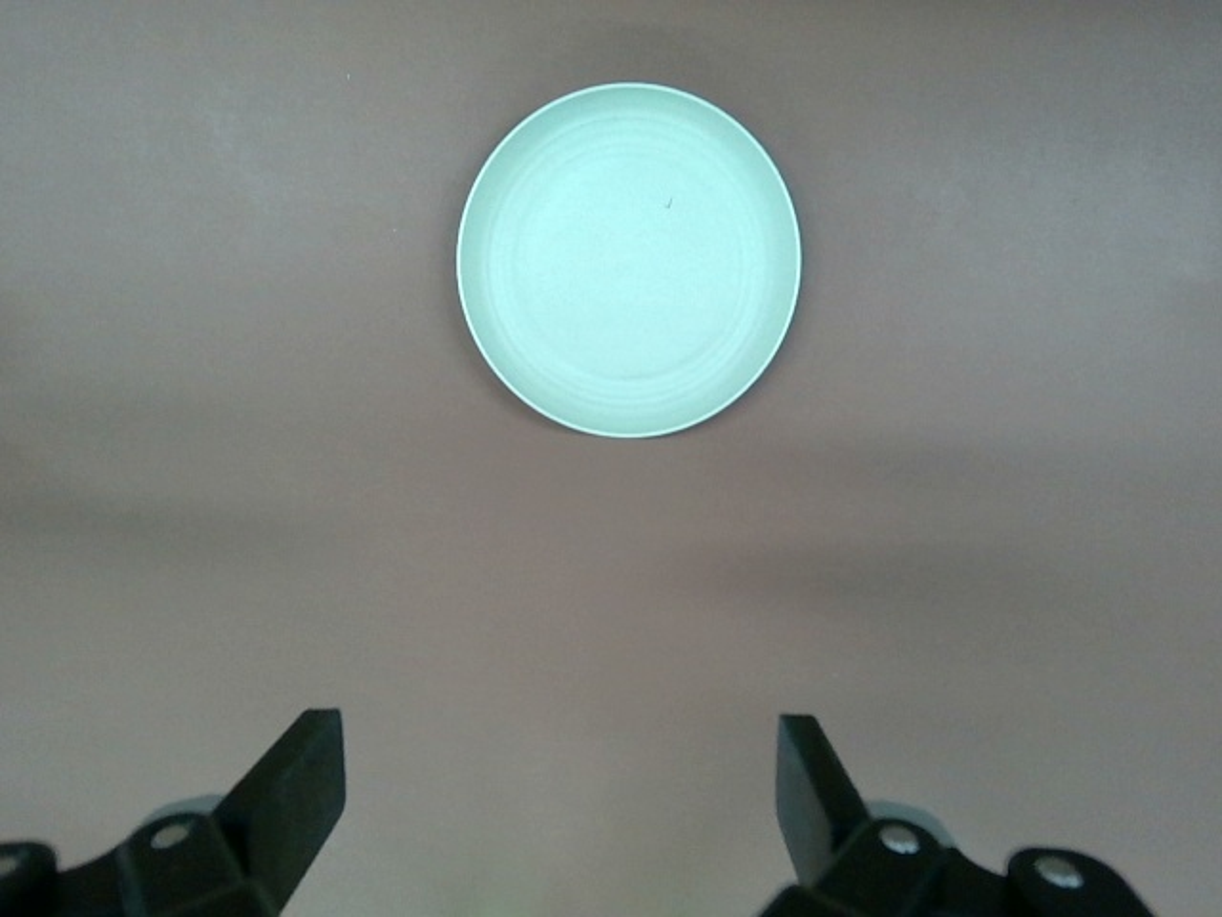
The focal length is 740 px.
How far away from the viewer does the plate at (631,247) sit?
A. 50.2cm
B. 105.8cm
A
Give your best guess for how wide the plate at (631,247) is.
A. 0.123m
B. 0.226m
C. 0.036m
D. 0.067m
B
